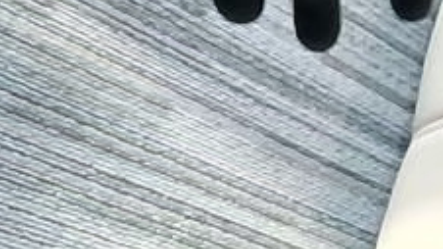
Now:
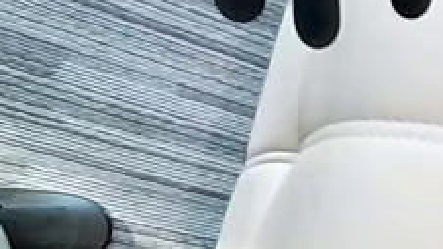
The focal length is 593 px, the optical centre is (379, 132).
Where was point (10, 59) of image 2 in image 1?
out of view
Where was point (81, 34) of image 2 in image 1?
out of view
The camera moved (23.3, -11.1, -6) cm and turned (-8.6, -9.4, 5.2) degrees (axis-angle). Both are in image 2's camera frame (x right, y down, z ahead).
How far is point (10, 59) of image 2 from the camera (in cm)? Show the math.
In image 1: out of view, so can't triangulate
Depth by eye ~ 55.1 cm
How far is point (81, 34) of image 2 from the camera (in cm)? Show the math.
In image 1: out of view, so can't triangulate
Depth by eye ~ 57.9 cm
